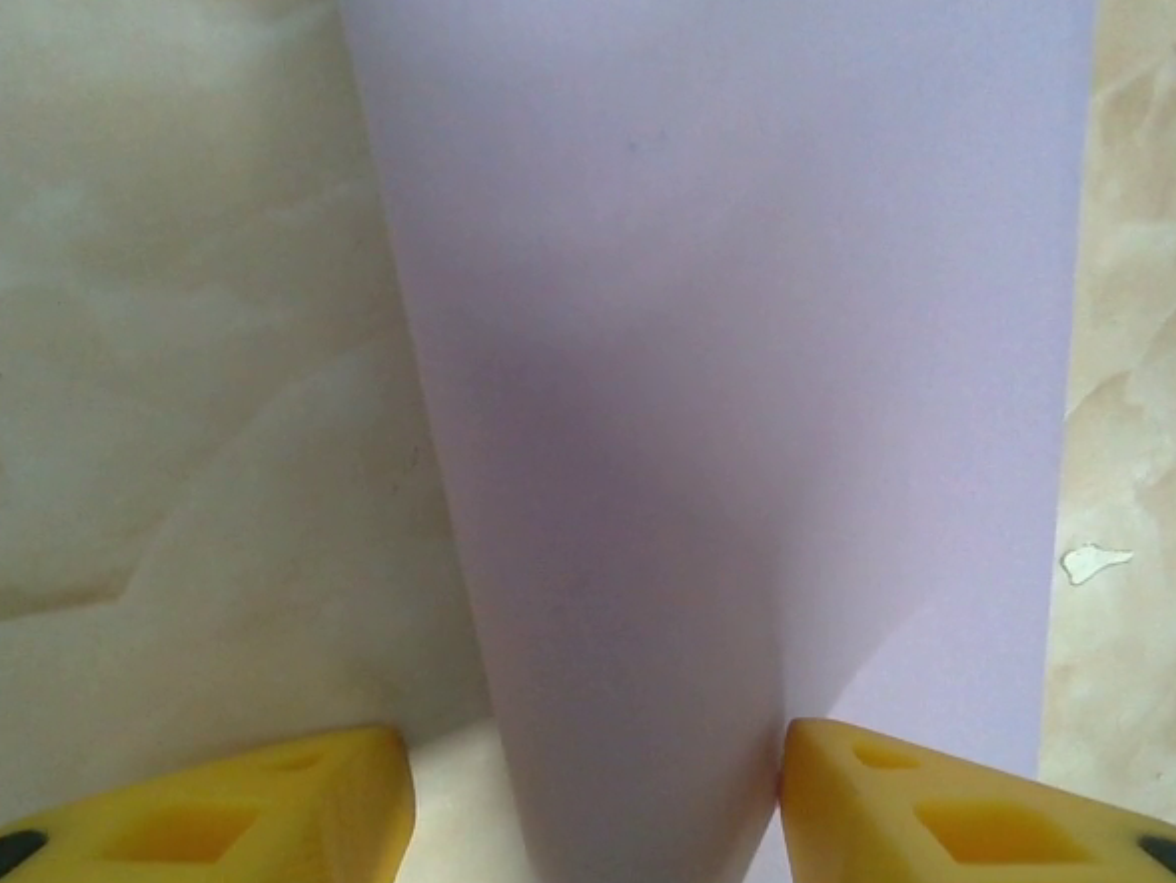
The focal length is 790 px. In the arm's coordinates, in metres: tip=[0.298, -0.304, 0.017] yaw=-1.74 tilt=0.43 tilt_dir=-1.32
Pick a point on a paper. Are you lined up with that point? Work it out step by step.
Paper: at (737, 240)
Going straight down, the gripper lands at: (574, 737)
Offset right in the image ≈ 0.018 m
Offset up in the image ≈ 0.059 m
Image right, in the arm's axes = (cos(yaw), sin(yaw)) = (cos(-1.74), sin(-1.74)) = (-0.168, -0.986)
Image up, in the arm's axes = (-sin(yaw), cos(yaw)) = (0.986, -0.168)
Move = offset right · image right + offset up · image up = 0.018 · (-0.168, -0.986) + 0.059 · (0.986, -0.168) = (0.055, -0.028) m
Target = tip + move = (0.298, -0.304) + (0.055, -0.028) = (0.353, -0.332) m
Distance to move = √(0.055² + (-0.028)²) = 0.062 m
Lined up (within 0.02 m)? 0.062 ≥ 0.02, so no
